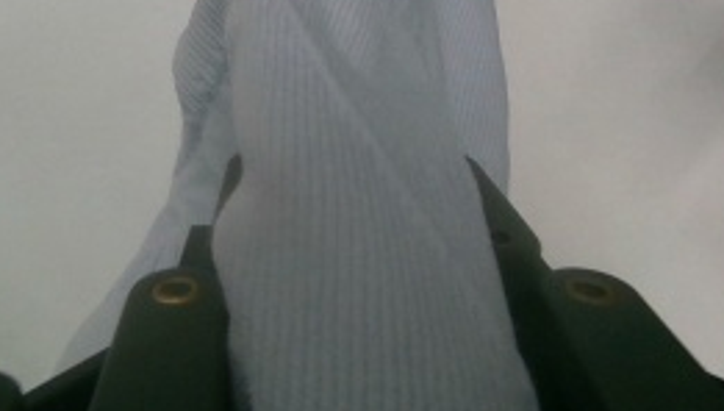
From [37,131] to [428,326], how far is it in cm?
24.2

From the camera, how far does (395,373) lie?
2.59 inches

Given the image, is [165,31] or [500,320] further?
[165,31]

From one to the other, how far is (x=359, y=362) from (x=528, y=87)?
0.302 m

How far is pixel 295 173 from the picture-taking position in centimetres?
7.7

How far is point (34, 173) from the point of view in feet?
0.817

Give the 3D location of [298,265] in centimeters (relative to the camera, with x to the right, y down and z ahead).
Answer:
(-0.8, 0.7, 7.2)

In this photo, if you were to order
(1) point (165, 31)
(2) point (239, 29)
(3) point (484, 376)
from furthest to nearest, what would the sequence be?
1. (1) point (165, 31)
2. (2) point (239, 29)
3. (3) point (484, 376)

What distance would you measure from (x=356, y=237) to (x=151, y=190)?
0.214 m

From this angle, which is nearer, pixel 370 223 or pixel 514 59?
pixel 370 223

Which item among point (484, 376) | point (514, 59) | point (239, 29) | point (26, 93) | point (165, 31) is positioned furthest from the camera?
point (514, 59)

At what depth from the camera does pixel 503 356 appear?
7.1cm

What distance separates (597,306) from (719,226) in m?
0.339

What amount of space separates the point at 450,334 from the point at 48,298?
22.6 cm

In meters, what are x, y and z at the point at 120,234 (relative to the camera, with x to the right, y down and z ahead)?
(-0.107, 0.013, 0.257)

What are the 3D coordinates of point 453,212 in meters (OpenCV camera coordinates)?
(0.012, 0.001, 0.084)

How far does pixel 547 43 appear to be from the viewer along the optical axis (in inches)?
13.86

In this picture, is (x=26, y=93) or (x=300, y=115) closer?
(x=300, y=115)

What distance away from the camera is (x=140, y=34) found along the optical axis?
27.5cm

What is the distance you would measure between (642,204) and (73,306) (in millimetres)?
298

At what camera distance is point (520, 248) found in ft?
0.287

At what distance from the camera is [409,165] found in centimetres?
8.3

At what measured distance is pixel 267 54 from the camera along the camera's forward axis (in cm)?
8.5
